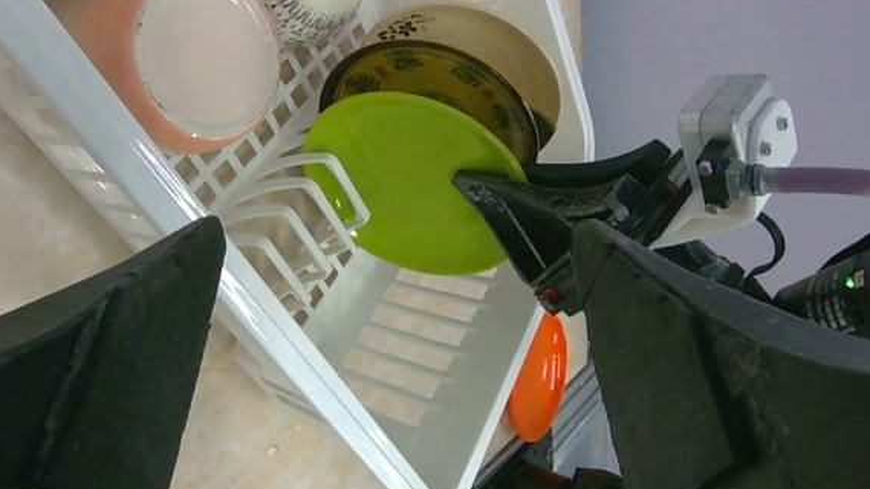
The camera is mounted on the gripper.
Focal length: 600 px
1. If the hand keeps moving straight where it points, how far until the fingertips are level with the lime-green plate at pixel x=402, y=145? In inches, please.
around 6.2 inches
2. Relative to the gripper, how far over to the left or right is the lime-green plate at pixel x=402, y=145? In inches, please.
0.1 inches to the right
